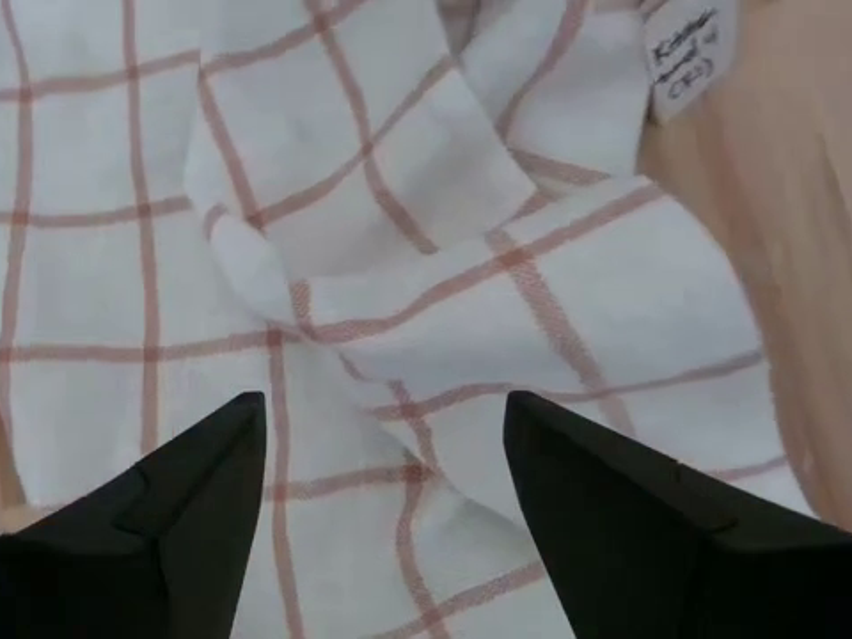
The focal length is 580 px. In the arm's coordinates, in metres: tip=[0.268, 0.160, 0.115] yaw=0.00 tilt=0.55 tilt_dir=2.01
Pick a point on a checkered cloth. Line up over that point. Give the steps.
Checkered cloth: pixel (300, 201)
Where the gripper would land: (446, 409)
Gap right in the image ~ -0.057 m
Gap up in the image ~ 0.085 m
Image right, in the arm's axes = (cos(yaw), sin(yaw)) = (cos(0.00), sin(0.00)) = (1.000, 0.000)
Image up, in the arm's axes = (-sin(yaw), cos(yaw)) = (0.000, 1.000)
Move = gap right * image right + gap up * image up = -0.057 * (1.000, 0.000) + 0.085 * (0.000, 1.000) = (-0.057, 0.085) m
New position = tip + move = (0.268, 0.160) + (-0.057, 0.085) = (0.211, 0.245) m
Length of the move = sqrt((-0.057)**2 + 0.085**2) = 0.102 m
Lined up before the move (within 0.02 m)? 0.102 >= 0.02, so no
